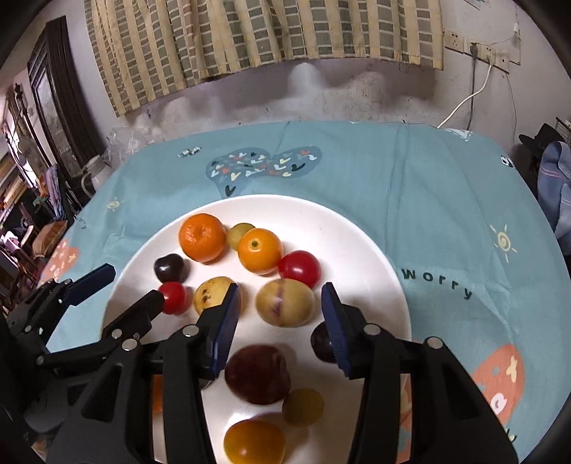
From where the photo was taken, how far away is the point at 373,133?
30.9 cm

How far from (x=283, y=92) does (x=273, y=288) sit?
0.826 metres

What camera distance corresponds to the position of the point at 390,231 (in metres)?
0.190

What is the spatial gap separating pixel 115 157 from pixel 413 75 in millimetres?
1300

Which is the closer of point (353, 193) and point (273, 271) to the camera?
point (273, 271)

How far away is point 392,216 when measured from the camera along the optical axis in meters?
0.201

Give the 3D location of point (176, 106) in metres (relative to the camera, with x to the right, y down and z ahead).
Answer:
(-0.505, -0.606, 0.828)

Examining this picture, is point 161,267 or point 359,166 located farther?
point 359,166

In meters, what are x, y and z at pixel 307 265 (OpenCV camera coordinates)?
(0.018, 0.023, 0.158)

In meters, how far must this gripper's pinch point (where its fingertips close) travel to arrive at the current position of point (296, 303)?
0.013

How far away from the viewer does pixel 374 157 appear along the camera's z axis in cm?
26.7

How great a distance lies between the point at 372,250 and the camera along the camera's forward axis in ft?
0.501

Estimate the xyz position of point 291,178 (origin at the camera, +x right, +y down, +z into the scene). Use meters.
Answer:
(0.011, -0.066, 0.260)

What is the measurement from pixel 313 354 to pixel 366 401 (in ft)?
0.332

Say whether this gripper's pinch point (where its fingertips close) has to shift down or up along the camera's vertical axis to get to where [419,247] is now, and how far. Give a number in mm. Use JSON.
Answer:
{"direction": "up", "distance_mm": 24}

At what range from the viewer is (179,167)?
0.355m

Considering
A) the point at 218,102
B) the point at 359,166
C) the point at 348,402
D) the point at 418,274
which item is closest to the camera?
the point at 348,402

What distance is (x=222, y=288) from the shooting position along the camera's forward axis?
0.148m

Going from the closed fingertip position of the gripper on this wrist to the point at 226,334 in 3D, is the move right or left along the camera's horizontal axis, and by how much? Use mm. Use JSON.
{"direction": "left", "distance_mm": 25}

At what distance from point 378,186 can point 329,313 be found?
185 millimetres

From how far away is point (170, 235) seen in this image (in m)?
0.211

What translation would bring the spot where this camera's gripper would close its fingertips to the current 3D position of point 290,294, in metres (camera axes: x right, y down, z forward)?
(0.004, 0.003, 0.008)

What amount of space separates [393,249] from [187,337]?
17.3 centimetres

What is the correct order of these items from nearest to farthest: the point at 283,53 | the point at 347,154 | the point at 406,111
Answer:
the point at 347,154 → the point at 283,53 → the point at 406,111

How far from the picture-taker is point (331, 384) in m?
0.120

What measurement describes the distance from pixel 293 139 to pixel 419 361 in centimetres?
34.0

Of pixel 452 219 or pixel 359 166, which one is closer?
pixel 452 219
